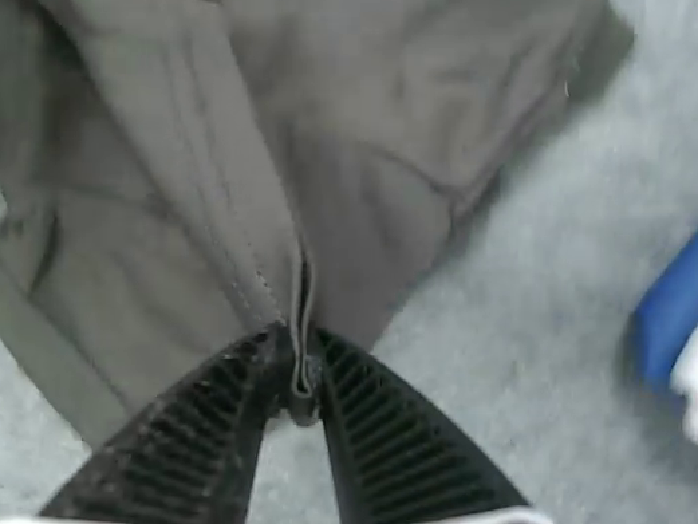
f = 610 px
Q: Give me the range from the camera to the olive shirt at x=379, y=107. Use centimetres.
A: about 20.7 cm
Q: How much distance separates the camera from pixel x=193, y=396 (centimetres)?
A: about 10.6 cm
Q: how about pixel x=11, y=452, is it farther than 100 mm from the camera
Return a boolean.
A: true
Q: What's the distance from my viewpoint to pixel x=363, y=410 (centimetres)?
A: about 10.6 cm
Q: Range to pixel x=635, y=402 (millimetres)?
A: about 242 mm
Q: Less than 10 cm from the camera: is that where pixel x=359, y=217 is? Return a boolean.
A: false
